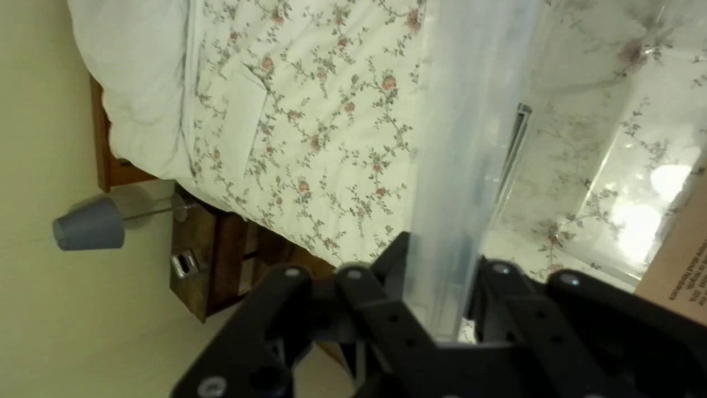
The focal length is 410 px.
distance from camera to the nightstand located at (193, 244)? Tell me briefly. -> The camera sees the nightstand located at (193, 244) at a depth of 196.2 centimeters.
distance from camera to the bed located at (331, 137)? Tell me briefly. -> The camera sees the bed located at (331, 137) at a depth of 93.5 centimeters.
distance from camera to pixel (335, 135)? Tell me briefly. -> The camera sees pixel (335, 135) at a depth of 92.7 centimeters.
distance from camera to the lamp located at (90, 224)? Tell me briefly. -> The camera sees the lamp located at (90, 224) at a depth of 151.4 centimeters.
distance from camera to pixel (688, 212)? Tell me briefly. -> The camera sees pixel (688, 212) at a depth of 39.3 centimeters.
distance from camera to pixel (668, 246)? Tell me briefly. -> The camera sees pixel (668, 246) at a depth of 40.4 centimeters.
